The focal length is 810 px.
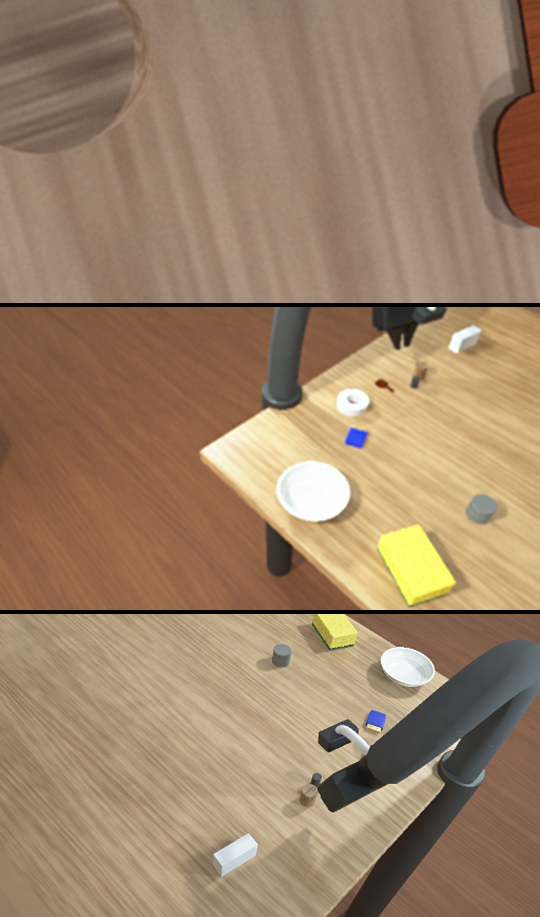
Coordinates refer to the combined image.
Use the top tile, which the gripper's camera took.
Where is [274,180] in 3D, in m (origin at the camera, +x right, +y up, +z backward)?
(0.001, -0.006, -0.155)

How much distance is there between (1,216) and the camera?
0.15m

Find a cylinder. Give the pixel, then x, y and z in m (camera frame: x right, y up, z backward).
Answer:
[42,56], at (-0.033, 0.014, -0.118)

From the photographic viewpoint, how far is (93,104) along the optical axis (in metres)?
0.12

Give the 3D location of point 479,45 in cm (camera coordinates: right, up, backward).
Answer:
(3.9, 2.0, -15.5)

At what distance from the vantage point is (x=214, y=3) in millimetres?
151

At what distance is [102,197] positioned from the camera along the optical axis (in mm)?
153

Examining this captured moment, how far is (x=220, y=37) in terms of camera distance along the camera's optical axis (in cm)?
15.2

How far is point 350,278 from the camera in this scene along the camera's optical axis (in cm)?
15.8

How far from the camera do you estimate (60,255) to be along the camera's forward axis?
15.4cm

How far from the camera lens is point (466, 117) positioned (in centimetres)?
15.6

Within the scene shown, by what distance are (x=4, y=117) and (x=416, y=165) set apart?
0.08 m
